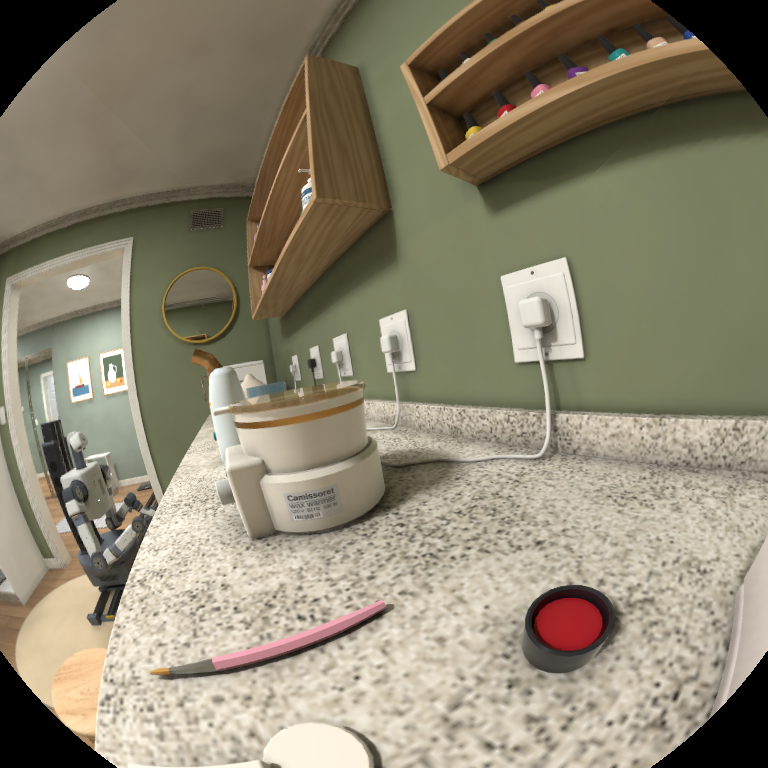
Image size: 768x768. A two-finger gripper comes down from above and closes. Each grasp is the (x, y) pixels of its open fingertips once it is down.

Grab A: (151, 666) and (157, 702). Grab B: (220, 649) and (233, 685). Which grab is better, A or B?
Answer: B

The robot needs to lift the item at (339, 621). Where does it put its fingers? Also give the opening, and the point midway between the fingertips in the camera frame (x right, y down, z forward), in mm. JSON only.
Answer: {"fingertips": [[262, 637], [276, 675]], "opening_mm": 30, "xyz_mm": [-61, 143, 90]}

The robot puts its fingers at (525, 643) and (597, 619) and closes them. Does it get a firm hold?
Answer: No

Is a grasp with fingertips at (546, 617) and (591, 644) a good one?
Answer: No

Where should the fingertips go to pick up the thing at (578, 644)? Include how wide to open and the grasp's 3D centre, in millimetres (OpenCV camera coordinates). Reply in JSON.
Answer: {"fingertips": [[506, 619], [624, 644]], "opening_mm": 65, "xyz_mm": [85, 118, 74]}

